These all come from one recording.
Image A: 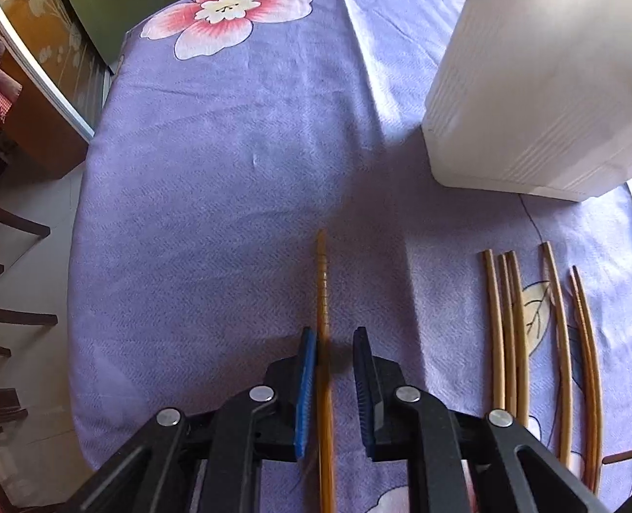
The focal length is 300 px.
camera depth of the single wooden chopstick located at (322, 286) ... 5.4 inches
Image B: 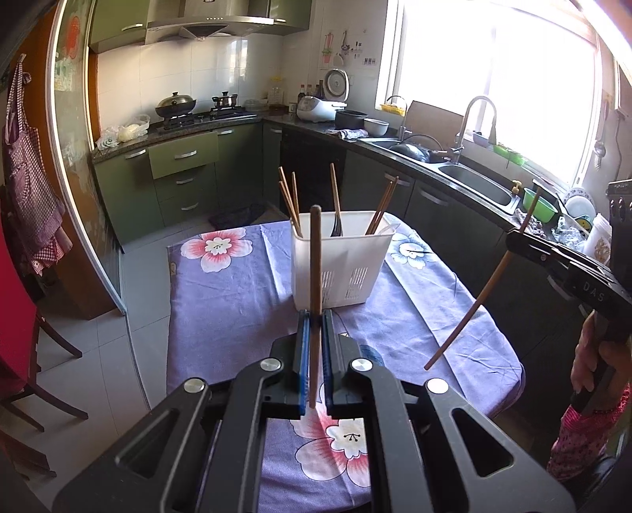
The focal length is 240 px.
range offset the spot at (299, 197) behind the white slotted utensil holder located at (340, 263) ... 49.9 inches
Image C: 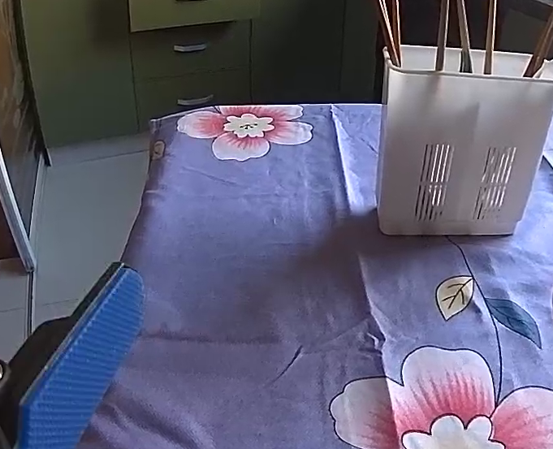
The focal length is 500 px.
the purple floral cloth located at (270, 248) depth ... 16.9 inches
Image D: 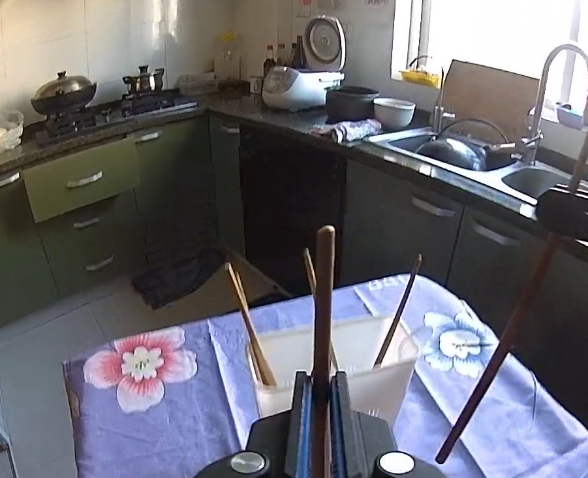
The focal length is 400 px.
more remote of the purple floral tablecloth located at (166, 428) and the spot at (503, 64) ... the spot at (503, 64)
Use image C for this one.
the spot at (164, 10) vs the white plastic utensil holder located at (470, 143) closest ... the white plastic utensil holder located at (470, 143)
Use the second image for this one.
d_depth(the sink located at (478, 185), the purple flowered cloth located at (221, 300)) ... 23.1 inches
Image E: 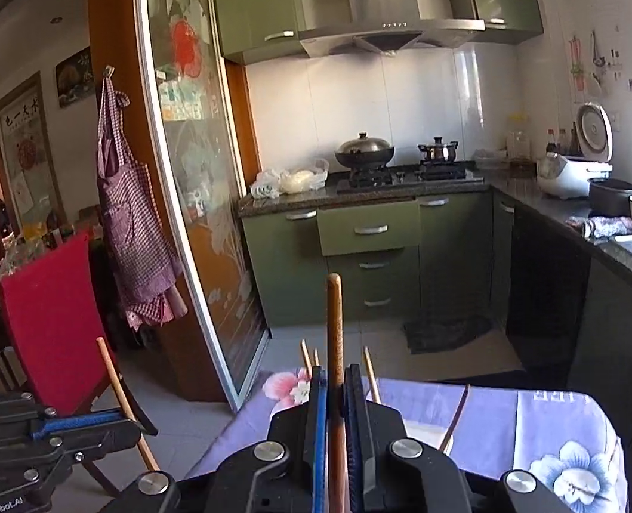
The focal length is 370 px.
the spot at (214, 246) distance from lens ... 62.9 inches
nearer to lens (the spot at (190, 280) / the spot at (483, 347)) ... the spot at (190, 280)
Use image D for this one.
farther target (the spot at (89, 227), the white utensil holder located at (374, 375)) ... the spot at (89, 227)
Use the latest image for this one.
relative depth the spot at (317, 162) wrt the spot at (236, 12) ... 19.7 inches
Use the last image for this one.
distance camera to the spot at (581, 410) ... 16.7 inches
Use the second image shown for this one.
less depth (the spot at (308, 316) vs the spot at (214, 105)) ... the spot at (308, 316)
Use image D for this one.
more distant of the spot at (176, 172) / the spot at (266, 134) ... the spot at (176, 172)
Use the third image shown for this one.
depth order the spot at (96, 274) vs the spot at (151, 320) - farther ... the spot at (96, 274)
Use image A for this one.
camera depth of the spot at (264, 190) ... 5.9 inches
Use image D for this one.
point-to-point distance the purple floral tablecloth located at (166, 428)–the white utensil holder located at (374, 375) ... 10.7 inches
